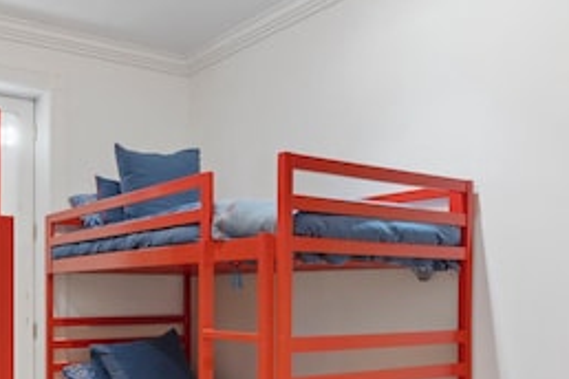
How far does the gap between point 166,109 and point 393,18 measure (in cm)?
156

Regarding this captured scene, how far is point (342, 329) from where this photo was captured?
3.12 m

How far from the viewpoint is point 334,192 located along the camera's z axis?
327 centimetres

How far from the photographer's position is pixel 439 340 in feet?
8.31

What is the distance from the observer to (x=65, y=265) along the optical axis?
3134 mm

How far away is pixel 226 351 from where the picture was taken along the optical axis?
12.1ft

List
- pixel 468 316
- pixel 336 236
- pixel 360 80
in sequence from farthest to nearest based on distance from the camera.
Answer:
1. pixel 360 80
2. pixel 468 316
3. pixel 336 236

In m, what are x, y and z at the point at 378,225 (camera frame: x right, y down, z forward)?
(0.30, 0.13, 2.36)

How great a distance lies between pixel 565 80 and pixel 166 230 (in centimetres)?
146

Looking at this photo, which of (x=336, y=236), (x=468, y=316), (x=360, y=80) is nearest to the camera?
(x=336, y=236)

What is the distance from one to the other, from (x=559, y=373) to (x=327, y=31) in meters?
1.82

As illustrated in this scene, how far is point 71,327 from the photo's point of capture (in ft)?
11.3

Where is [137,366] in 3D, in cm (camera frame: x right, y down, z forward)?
(-72, 88, 312)

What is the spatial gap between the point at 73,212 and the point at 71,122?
2.70 feet

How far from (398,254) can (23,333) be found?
2.20 meters

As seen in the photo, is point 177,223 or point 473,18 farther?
point 473,18

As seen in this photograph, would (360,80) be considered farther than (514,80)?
Yes

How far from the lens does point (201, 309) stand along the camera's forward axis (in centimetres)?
226

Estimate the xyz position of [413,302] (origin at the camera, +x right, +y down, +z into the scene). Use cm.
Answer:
(51, 48, 288)

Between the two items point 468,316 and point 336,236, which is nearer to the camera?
point 336,236

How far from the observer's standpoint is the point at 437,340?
2.52m

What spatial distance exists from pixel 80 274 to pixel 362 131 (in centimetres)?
167

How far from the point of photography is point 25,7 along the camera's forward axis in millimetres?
3312
